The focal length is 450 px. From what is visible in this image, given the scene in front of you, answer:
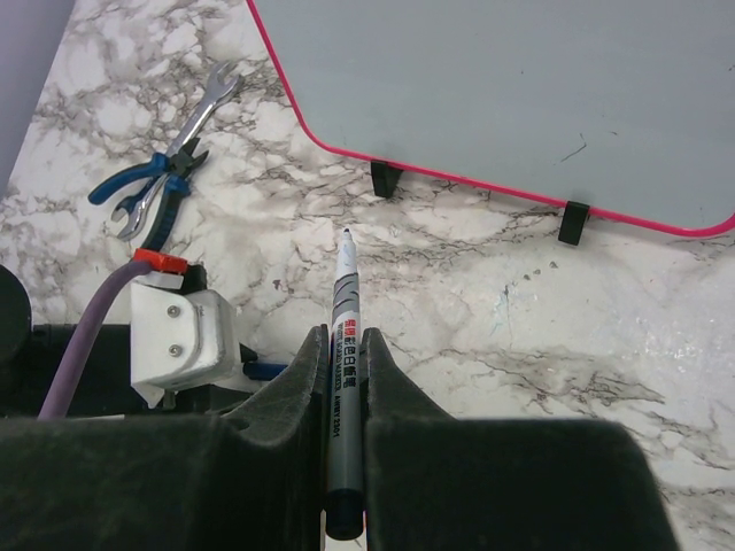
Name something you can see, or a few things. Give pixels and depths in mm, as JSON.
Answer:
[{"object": "grey marker", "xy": [345, 281], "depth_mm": 173}, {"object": "board", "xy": [517, 92], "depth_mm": 237}]

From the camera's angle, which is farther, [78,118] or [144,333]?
[78,118]

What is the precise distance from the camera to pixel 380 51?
264 millimetres

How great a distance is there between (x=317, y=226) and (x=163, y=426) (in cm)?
35.7

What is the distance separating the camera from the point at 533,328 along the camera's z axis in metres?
0.30

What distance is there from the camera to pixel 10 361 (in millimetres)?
179

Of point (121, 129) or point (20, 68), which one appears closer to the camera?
point (121, 129)

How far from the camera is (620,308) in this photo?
276 mm

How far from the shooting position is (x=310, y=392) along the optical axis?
0.09 metres

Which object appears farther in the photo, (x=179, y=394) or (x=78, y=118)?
(x=78, y=118)

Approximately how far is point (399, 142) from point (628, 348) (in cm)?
20.0

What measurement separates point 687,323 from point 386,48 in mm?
238

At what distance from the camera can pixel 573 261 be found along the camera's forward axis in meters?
0.29

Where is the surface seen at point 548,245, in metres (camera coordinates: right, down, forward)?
(0.119, -0.023, 0.303)

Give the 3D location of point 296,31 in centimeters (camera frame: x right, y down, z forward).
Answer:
(-4.8, -15.9, 28.7)

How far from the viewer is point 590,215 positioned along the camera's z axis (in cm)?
29.4

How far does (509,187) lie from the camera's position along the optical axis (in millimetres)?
294
